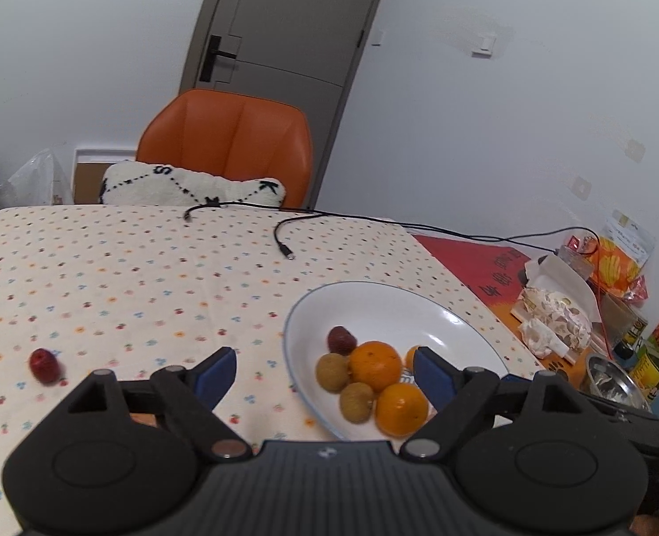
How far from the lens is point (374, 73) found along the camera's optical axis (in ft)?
4.837

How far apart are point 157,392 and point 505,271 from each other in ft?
2.367

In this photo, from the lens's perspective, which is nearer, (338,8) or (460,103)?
(460,103)

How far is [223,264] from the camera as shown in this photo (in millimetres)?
363

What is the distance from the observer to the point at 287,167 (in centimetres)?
82.4

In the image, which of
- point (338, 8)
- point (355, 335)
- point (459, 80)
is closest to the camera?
point (355, 335)

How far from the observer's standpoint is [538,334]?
38.2 centimetres

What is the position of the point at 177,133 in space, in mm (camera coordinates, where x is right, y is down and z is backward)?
(-410, -367, -775)

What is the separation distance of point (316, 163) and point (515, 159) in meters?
1.201

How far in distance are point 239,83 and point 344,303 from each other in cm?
152.5

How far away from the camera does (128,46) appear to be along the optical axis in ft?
3.473

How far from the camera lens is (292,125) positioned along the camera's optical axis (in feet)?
2.720

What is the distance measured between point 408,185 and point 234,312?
3.837ft

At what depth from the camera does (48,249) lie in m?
0.275

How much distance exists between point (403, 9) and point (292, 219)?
149.1cm

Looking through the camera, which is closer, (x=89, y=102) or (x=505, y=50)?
(x=505, y=50)

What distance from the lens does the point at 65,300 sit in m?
0.230

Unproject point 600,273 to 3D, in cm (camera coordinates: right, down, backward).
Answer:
(65.5, 0.9, -59.7)

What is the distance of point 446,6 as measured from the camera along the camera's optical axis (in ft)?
3.363

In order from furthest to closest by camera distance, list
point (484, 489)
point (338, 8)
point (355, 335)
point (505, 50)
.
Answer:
point (338, 8)
point (505, 50)
point (355, 335)
point (484, 489)

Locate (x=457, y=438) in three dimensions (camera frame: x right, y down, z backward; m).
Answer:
(0.029, 0.038, -0.063)

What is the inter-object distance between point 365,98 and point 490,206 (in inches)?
37.34
